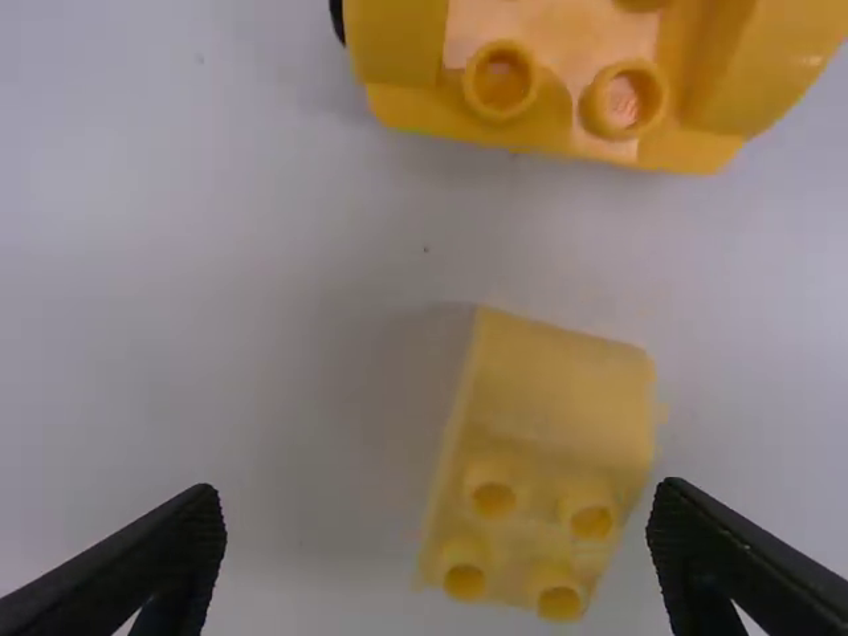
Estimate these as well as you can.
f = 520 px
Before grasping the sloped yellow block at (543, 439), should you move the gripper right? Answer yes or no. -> yes
